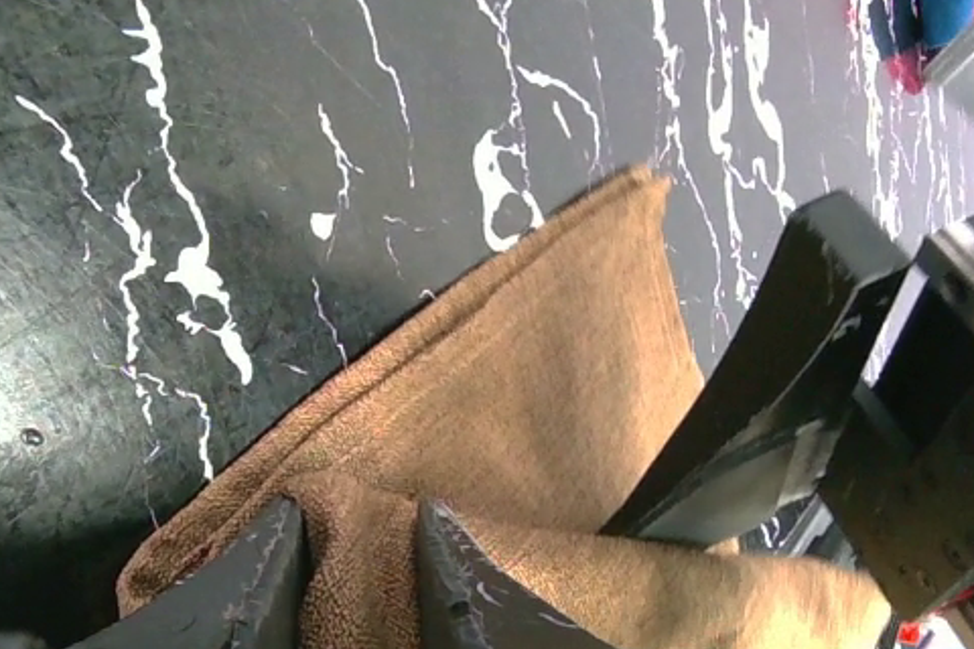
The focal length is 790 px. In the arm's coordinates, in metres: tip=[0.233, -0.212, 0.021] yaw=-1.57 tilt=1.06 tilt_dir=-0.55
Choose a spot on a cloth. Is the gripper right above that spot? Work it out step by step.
Cloth: pixel (526, 396)
Where the gripper would land: (355, 519)
Gap right in the picture ≈ 0.067 m
Gap up in the picture ≈ 0.024 m
Picture right, in the arm's axes = (cos(yaw), sin(yaw)) = (cos(-1.57), sin(-1.57)) = (0.001, -1.000)
Picture up, in the arm's axes = (-sin(yaw), cos(yaw)) = (1.000, 0.001)
Move = gap right × picture right + gap up × picture up = 0.067 × (0.001, -1.000) + 0.024 × (1.000, 0.001) = (0.024, -0.067) m
New position = tip + move = (0.233, -0.212) + (0.024, -0.067) = (0.257, -0.279) m
Length of the move = √(0.024² + (-0.067)²) = 0.071 m
Lined up (within 0.02 m)? 0.071 ≥ 0.02, so no
